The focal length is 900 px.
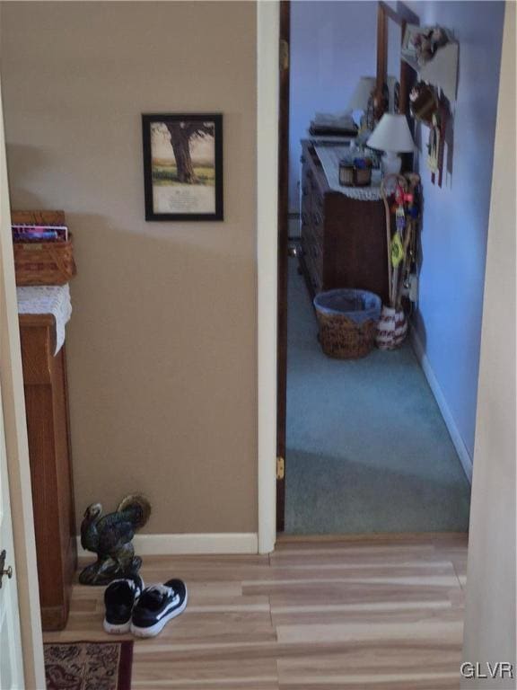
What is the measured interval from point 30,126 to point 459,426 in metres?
2.25

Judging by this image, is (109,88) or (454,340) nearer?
(109,88)

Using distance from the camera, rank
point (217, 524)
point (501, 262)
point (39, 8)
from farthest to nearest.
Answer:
point (217, 524)
point (39, 8)
point (501, 262)

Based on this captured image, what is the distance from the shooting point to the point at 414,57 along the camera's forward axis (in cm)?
434

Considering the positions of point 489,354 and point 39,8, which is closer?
point 489,354

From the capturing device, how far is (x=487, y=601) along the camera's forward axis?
2.02 metres

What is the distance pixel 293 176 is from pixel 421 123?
6.44 ft

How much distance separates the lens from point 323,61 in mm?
6289

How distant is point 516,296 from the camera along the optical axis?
5.69 ft

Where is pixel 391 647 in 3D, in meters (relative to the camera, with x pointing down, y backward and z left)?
(0.95, -2.85, -0.42)

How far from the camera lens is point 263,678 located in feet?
8.93

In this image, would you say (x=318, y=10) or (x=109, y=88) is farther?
(x=318, y=10)

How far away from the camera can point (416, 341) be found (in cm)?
501

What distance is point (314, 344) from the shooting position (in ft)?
17.0

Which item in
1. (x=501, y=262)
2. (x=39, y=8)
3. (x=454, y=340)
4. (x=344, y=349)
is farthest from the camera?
(x=344, y=349)

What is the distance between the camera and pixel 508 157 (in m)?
1.77

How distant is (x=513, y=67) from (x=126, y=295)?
65.5 inches

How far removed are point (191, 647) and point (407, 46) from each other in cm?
304

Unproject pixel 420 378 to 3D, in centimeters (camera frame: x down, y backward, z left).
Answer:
(18, -473, -85)

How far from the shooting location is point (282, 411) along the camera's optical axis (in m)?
3.25

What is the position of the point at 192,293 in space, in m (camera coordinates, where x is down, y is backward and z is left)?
(-0.17, -3.04, 0.22)

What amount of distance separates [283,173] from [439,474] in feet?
5.15

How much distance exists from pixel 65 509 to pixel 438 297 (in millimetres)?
2228
